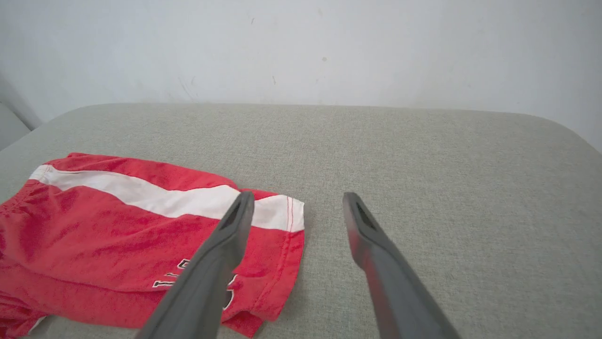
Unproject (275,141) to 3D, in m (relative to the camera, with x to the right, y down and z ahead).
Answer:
(-0.038, -0.065, 0.332)

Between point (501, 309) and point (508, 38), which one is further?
point (508, 38)

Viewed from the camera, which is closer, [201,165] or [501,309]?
[501,309]

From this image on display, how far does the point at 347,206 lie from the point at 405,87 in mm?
518

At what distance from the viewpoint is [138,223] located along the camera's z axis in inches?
8.63

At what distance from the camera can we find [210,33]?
1.701ft

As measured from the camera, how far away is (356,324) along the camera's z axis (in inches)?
6.72

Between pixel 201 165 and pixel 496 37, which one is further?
pixel 496 37

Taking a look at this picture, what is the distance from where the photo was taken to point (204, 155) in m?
0.315

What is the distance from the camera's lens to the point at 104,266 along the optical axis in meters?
0.191

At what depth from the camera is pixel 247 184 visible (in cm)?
26.7

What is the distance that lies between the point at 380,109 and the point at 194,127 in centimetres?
31.3

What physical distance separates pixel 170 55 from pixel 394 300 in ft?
2.368

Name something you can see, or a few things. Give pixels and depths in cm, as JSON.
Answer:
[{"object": "garment", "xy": [117, 235], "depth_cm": 21.2}, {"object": "white wall", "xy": [301, 47], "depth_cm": 50.3}]

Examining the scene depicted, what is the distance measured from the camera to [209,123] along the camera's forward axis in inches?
15.35

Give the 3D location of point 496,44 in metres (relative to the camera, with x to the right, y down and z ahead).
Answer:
(0.372, -0.270, 0.425)

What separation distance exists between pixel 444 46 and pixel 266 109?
1.219ft

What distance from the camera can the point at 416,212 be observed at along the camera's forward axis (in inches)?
9.05
